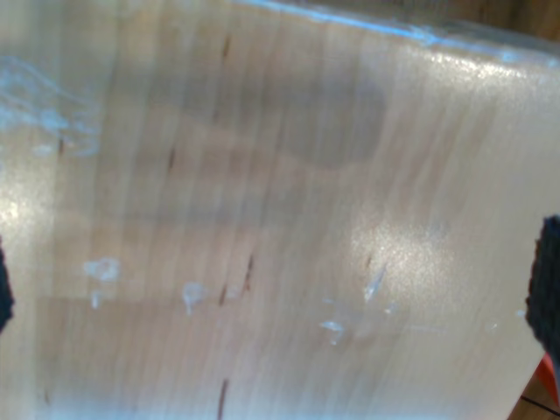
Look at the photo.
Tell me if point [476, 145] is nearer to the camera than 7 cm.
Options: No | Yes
No

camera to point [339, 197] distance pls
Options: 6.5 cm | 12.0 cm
12.0 cm

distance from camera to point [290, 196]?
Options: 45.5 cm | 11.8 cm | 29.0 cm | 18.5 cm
11.8 cm

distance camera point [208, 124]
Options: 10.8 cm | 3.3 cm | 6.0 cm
10.8 cm

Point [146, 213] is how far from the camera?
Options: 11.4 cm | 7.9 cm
11.4 cm

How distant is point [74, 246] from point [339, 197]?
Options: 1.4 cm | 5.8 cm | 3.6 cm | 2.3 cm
5.8 cm

